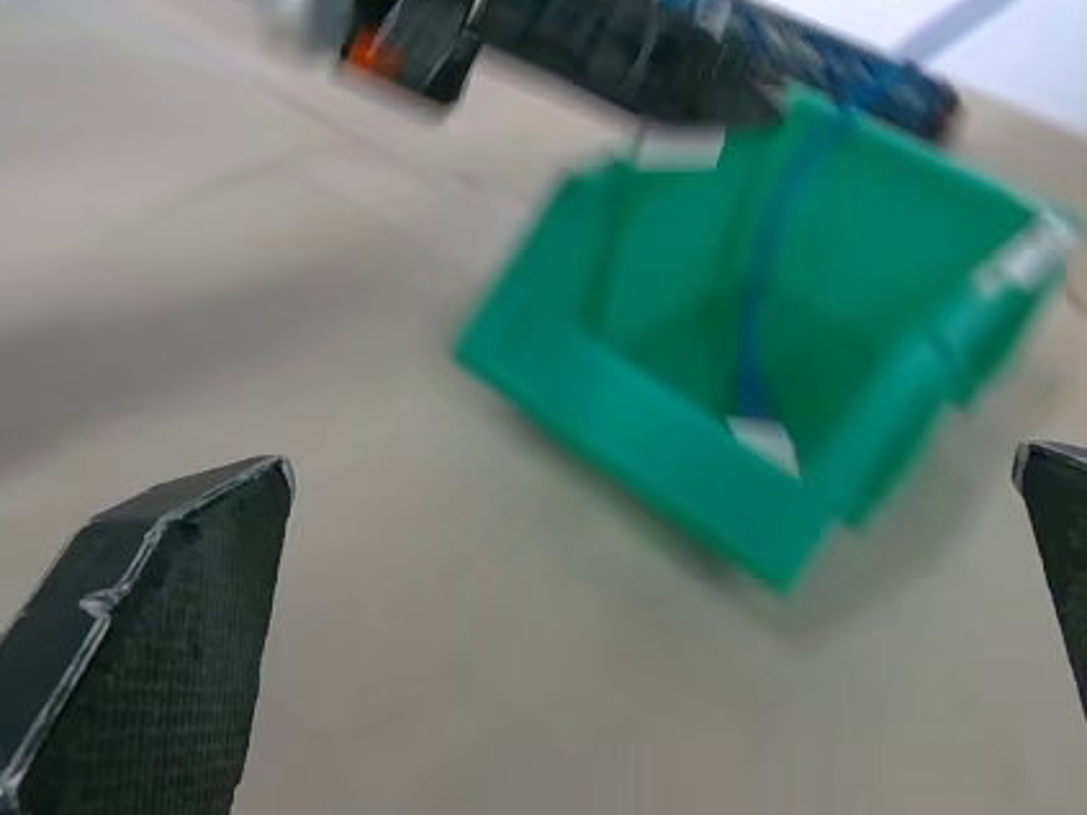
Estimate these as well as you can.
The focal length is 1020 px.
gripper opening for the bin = 11.5 cm
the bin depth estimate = 27.6 cm
